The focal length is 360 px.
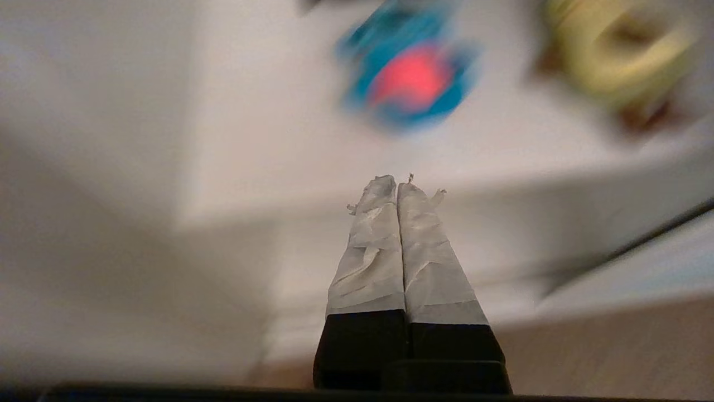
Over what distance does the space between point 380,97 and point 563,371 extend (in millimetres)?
738

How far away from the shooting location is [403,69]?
1.584ft

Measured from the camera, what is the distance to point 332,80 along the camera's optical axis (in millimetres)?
515

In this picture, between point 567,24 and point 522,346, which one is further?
point 522,346

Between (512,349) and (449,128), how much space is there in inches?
23.52

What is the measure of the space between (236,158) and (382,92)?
20.9cm

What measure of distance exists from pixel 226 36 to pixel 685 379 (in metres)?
1.145

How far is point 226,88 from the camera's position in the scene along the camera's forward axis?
51.3 centimetres

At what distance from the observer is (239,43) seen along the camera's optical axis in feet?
1.825

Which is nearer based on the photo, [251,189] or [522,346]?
[251,189]

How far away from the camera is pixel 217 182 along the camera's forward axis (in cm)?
43.7

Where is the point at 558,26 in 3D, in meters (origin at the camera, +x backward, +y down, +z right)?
(-0.504, -0.250, 0.280)

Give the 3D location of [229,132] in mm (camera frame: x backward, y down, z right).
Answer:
(-475, -95, -167)

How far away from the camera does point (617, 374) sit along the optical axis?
0.795 meters

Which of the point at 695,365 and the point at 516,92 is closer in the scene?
the point at 516,92

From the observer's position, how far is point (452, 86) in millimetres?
472

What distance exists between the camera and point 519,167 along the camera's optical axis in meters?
0.438

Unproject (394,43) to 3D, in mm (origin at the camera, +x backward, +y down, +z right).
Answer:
(-507, -226, 51)

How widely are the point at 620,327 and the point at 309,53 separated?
2.969ft

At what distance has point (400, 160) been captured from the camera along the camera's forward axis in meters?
0.448

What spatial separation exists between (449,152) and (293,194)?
0.647ft
